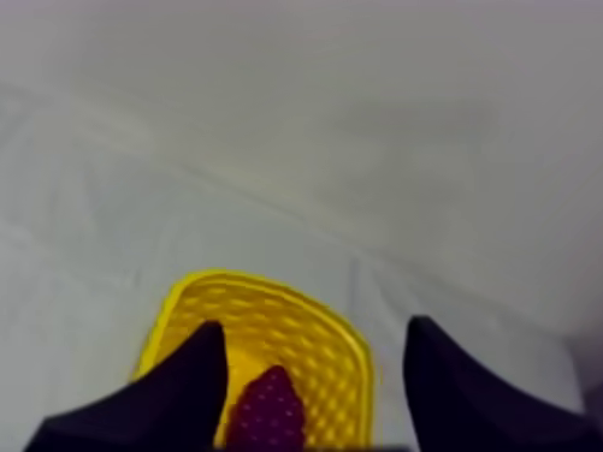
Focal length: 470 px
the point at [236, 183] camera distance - 22.7 in
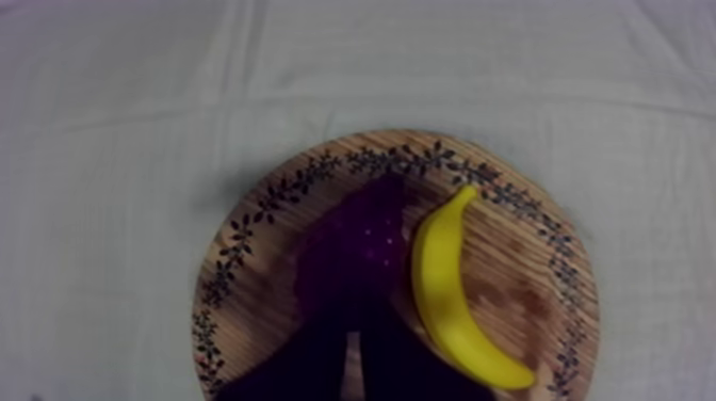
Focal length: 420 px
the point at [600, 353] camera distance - 10.5 in
